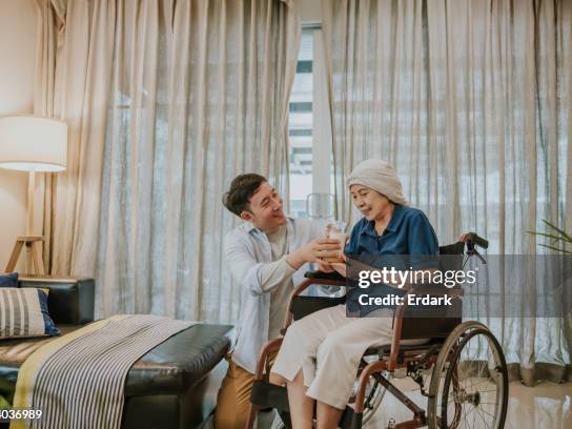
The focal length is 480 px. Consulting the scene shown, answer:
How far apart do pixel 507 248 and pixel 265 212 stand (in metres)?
1.67

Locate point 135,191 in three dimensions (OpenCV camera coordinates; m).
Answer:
(-1.00, -0.15, 3.20)

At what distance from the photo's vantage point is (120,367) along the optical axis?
1700mm

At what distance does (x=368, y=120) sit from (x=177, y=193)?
1320mm

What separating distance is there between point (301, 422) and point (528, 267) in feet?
6.55

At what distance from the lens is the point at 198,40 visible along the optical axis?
10.5 feet

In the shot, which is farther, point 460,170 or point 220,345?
point 460,170

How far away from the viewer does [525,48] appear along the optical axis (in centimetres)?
290

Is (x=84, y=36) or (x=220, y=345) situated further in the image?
(x=84, y=36)

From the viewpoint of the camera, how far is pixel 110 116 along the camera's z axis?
3.28 m

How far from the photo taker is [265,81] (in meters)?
3.06

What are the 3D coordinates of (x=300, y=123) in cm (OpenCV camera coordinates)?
(9, -61, 320)

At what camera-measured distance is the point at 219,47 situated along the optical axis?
3156 mm

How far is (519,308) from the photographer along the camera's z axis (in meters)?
2.86

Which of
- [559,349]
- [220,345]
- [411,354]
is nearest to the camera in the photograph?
[411,354]

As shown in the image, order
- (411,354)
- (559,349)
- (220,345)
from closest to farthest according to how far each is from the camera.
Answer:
1. (411,354)
2. (220,345)
3. (559,349)

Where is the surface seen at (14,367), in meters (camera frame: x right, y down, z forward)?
(-0.98, 0.55, 1.73)

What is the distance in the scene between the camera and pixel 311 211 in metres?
3.03

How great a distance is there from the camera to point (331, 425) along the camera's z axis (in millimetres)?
1433

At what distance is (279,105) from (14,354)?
2021 millimetres

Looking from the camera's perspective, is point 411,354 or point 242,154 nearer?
point 411,354

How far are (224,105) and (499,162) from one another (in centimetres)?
175

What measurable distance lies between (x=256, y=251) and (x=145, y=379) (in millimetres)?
700
